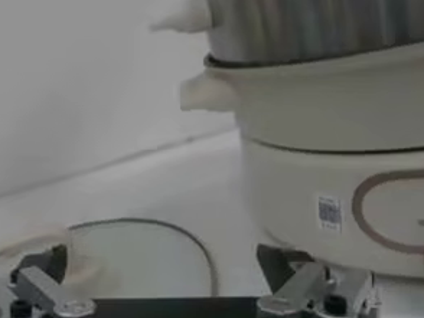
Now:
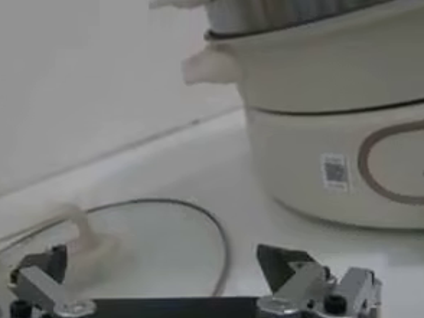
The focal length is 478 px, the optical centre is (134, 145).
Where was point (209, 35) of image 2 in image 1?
[209, 60]
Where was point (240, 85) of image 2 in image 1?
[237, 114]
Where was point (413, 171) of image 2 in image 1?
[408, 220]
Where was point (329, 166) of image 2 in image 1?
[323, 206]
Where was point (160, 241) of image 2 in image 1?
[146, 265]
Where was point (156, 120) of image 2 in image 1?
[151, 135]
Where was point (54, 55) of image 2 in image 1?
[51, 63]
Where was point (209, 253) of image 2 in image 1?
[195, 283]
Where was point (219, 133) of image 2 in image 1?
[214, 153]
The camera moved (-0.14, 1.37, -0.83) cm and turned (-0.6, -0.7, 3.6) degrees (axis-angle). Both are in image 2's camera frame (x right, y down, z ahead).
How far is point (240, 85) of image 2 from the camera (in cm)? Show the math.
Same point in image 1: (237, 114)
Lens distortion: small
With the camera's turn undone = (237, 114) rotated by (0.6, 0.7, -3.6) degrees = (241, 102)
Shift in y = 102 - 85 = 17 px
Pixels from centre = 102 - 145 = -43 px
Depth = (focal length × move down - pixels from centre × move ahead) / shift = (478 × 1.37 - (-43) × (-0.83)) / 17 = (654.86 - 35.69) / 17 = 619.17 / 17 = 36.4 cm
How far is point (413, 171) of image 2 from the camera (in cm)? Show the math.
Same point in image 1: (408, 220)
Lens distortion: small
With the camera's turn undone = (408, 220) rotated by (0.6, 0.7, -3.6) degrees = (419, 198)
Shift in y = 198 - 171 = 27 px
Pixels from centre = 198 - 145 = 53 px
Depth = (focal length × move down - pixels from centre × move ahead) / shift = (478 × 1.37 - 53 × (-0.83)) / 27 = (654.86 - (-43.99)) / 27 = 698.85 / 27 = 25.9 cm
